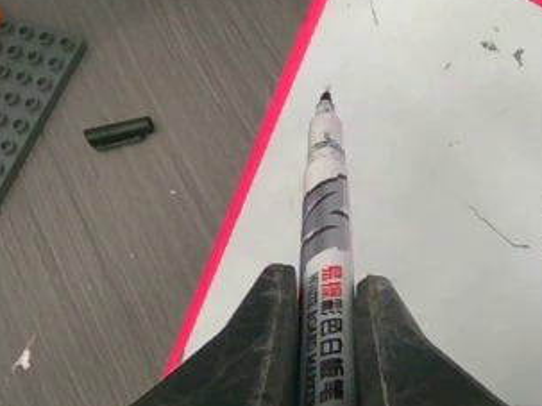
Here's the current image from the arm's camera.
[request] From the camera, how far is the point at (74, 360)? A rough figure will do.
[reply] Depth: 45 cm.
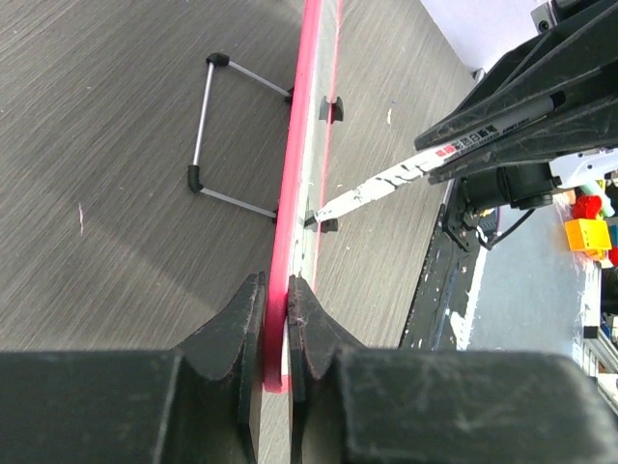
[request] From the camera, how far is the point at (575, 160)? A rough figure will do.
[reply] Depth: 54 cm.
